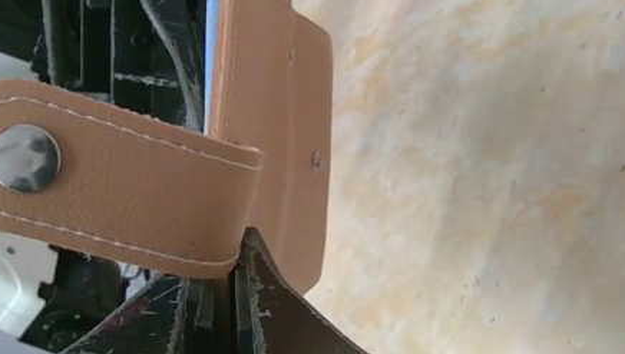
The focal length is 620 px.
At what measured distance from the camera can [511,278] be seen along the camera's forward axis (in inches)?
11.33

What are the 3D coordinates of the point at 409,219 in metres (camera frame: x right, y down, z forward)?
(0.054, 0.024, 0.362)

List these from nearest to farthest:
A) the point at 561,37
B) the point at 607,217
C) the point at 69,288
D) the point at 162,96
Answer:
the point at 162,96, the point at 607,217, the point at 561,37, the point at 69,288

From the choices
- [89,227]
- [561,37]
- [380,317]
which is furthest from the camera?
[380,317]

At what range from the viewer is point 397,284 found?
13.85 inches

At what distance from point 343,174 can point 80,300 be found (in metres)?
0.222

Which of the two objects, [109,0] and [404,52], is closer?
[109,0]

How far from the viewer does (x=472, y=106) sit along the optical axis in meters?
0.348

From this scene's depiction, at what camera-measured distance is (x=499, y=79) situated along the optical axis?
13.28 inches

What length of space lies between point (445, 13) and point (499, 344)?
212mm

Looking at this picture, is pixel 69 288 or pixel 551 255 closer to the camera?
pixel 551 255

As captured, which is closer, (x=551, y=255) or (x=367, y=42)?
(x=551, y=255)

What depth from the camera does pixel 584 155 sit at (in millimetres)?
277

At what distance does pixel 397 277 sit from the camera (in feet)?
1.160

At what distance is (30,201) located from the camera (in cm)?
8.9

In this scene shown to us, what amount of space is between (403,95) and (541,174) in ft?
0.443

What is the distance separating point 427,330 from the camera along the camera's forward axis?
1.052ft

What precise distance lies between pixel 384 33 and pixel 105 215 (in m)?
0.386

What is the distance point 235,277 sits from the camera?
0.110 metres

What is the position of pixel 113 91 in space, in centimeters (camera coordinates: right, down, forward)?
(-7.9, -3.4, 23.9)

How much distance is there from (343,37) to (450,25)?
136 mm

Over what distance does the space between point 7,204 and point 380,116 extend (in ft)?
1.148

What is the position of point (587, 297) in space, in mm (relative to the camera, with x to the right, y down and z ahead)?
(105, 46, 254)
